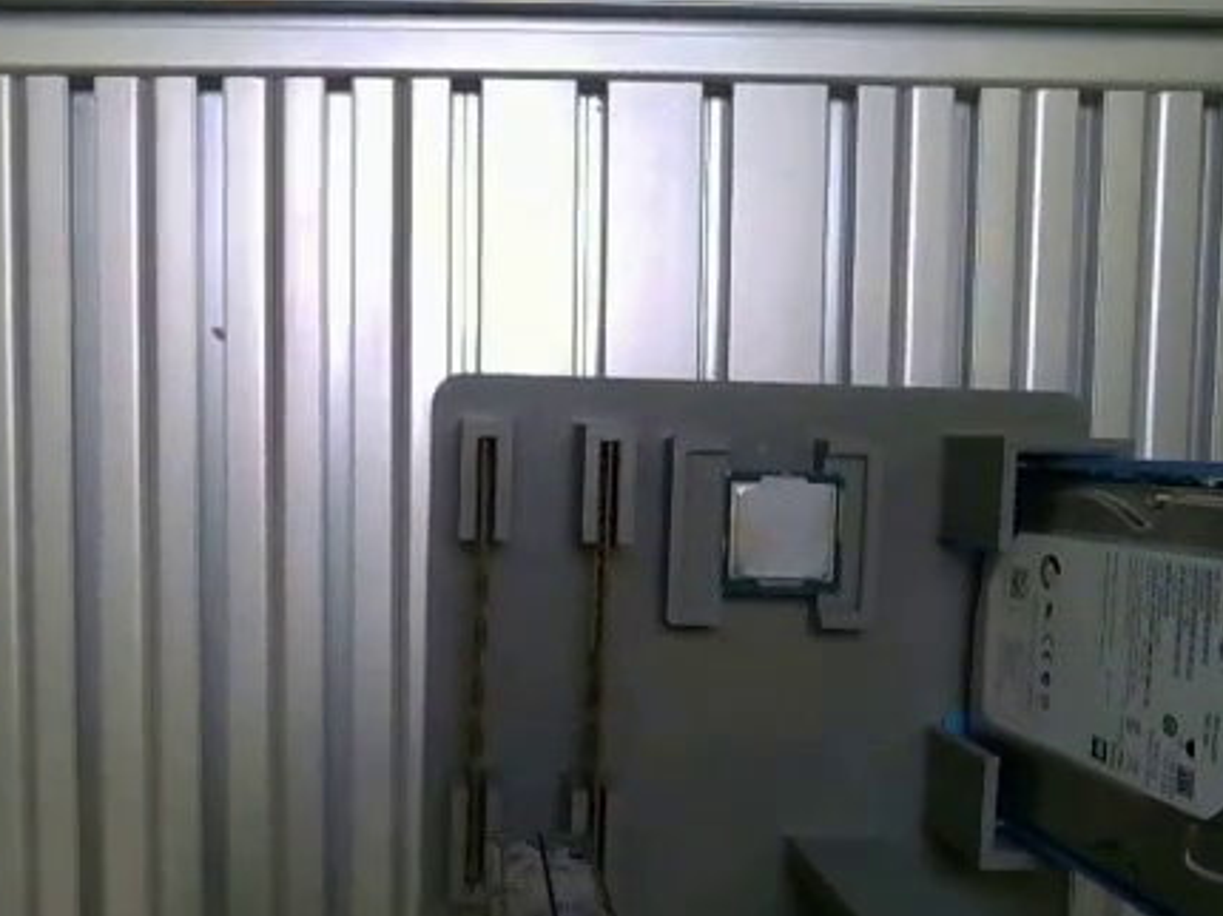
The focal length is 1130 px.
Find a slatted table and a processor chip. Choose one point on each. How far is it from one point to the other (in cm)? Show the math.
Slatted table: pixel (120, 539), depth ≈ 35.5 cm
Processor chip: pixel (777, 533), depth ≈ 33.9 cm
Difference in the image plane ≈ 20.3 cm
Depth difference = 35.5 - 33.9 = 1.6 cm
Straight-line distance = √(difference in the image plane² + depth difference²) = √(20.3² + 1.6²) = 20.4 cm
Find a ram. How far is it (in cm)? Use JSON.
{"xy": [598, 650], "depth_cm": 34.7}
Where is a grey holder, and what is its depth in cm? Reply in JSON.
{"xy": [743, 795], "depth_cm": 35.5}
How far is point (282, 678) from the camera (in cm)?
35.8
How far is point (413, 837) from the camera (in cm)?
36.2
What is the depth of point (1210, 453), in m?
0.359
